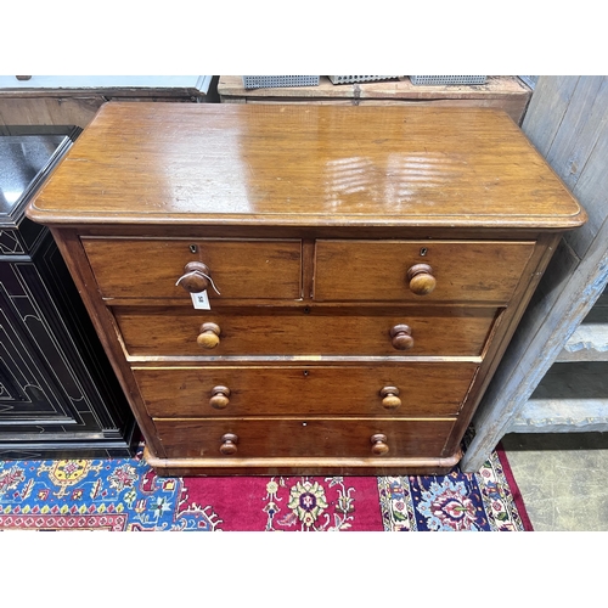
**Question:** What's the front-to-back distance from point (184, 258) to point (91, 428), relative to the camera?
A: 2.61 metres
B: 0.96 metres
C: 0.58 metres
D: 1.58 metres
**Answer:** C

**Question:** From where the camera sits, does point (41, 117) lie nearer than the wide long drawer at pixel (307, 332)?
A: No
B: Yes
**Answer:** A

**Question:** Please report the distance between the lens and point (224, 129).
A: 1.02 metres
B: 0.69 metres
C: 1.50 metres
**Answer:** C

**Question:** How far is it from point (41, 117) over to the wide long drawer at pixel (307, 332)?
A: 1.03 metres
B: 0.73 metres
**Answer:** A

